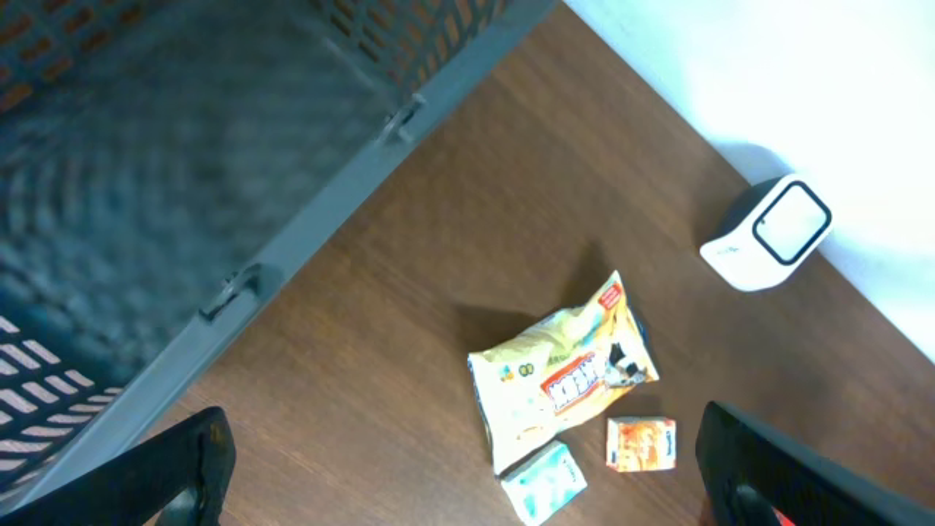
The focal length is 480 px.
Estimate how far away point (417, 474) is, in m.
0.464
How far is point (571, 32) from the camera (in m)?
0.585
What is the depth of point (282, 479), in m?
0.430
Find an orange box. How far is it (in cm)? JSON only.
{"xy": [640, 437], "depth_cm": 52.4}
